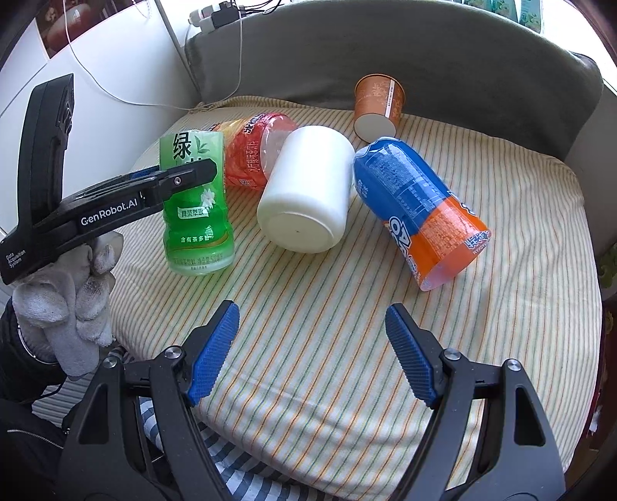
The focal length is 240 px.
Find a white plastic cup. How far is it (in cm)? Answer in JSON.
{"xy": [303, 207], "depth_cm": 15.6}
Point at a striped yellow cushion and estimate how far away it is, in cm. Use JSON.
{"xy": [311, 392], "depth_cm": 14.5}
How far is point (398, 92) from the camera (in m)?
0.24
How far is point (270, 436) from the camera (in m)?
0.13
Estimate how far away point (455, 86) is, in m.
0.25
